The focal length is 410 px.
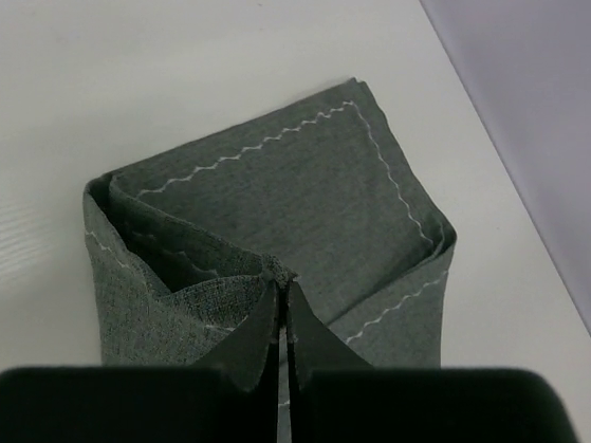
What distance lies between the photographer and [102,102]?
29.2cm

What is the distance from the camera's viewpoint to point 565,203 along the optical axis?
1.706 ft

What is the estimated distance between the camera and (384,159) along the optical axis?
1.361 feet

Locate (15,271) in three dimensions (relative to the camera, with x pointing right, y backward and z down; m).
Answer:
(-0.167, -0.241, 0.030)

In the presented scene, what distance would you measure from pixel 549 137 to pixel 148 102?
0.46 m

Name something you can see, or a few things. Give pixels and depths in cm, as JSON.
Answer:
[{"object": "napkin", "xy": [299, 184], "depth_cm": 35.7}]

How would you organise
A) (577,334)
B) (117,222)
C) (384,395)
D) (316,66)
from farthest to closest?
1. (577,334)
2. (316,66)
3. (117,222)
4. (384,395)

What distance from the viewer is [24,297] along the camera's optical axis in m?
0.24

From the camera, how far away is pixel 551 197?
530 millimetres

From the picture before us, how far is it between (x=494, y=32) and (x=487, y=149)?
0.14 m

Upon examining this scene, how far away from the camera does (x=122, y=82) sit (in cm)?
30.3

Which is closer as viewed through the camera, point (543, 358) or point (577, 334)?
point (543, 358)

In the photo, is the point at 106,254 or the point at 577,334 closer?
the point at 106,254

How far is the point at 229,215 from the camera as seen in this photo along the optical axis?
318mm

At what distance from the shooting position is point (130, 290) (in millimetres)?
208

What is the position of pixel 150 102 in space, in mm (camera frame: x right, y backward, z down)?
(-109, -310, -90)

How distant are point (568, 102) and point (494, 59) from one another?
10.0 centimetres

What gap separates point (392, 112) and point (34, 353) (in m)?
0.38
